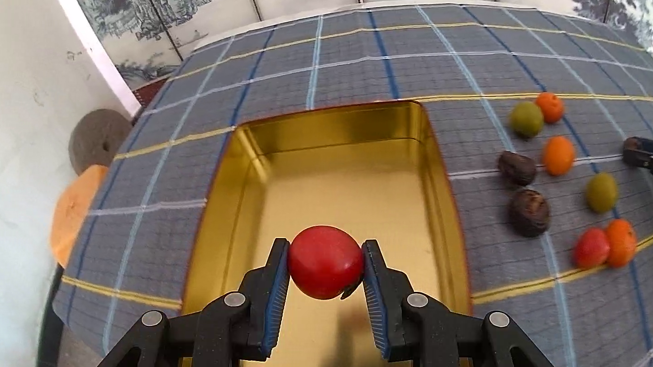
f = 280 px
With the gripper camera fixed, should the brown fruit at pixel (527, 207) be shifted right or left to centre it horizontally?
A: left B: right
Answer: A
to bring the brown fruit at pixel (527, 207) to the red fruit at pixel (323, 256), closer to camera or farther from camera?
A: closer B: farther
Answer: A
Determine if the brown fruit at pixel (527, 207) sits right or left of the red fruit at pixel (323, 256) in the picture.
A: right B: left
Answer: A
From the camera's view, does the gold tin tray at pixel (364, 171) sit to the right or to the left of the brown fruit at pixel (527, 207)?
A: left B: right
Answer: A
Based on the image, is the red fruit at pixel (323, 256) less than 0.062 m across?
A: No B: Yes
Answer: B
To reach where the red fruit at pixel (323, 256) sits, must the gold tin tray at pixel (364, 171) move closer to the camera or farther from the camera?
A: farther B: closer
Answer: B
